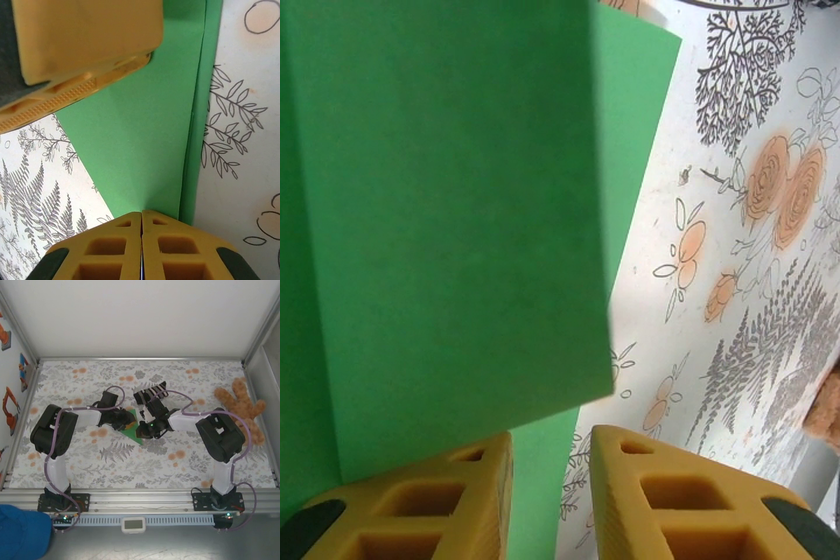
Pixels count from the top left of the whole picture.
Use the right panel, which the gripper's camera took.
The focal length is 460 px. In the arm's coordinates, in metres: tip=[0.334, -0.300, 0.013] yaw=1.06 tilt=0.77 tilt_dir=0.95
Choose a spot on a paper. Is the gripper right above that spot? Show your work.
Paper: pixel (430, 210)
Where the gripper would land: (526, 432)
Error right in the image: about -0.017 m
Error up in the image: about 0.056 m
Image right, in the arm's axes = (cos(yaw), sin(yaw)) = (cos(1.06), sin(1.06)) = (0.489, 0.872)
Image up, in the arm's axes = (-sin(yaw), cos(yaw)) = (-0.872, 0.489)
Move = error right * image right + error up * image up = -0.017 * (0.489, 0.872) + 0.056 * (-0.872, 0.489) = (-0.057, 0.013) m
Goal = tip + move = (0.334, -0.300) + (-0.057, 0.013) = (0.277, -0.287) m
Length of the move = sqrt((-0.057)^2 + 0.013^2) = 0.058 m
Lined up (within 0.02 m)? 0.058 >= 0.02, so no
